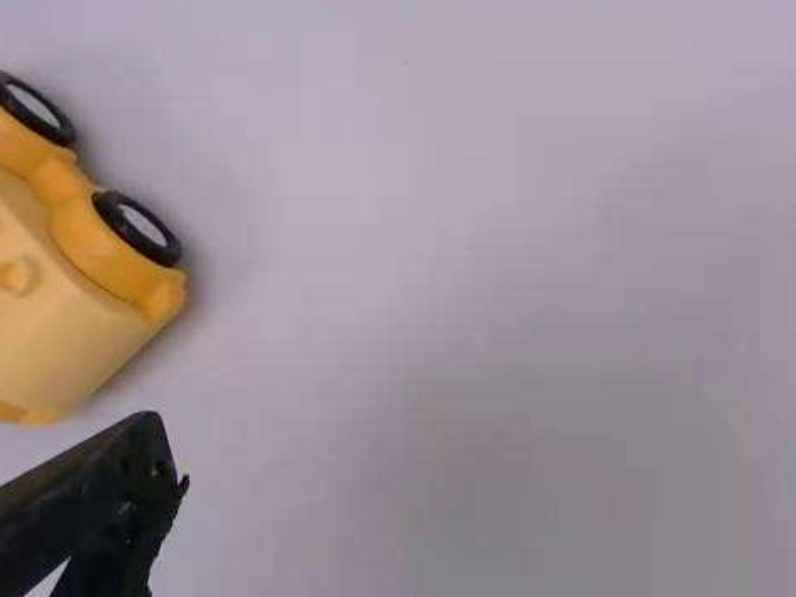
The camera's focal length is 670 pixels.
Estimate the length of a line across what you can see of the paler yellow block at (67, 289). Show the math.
True size ≈ 8.4 cm
Opposite edges: (67, 120), (67, 413)
Size in the image = 413 - 120 = 293 px
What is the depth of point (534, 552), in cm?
18.4
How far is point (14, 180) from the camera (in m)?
0.17
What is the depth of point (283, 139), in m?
0.20
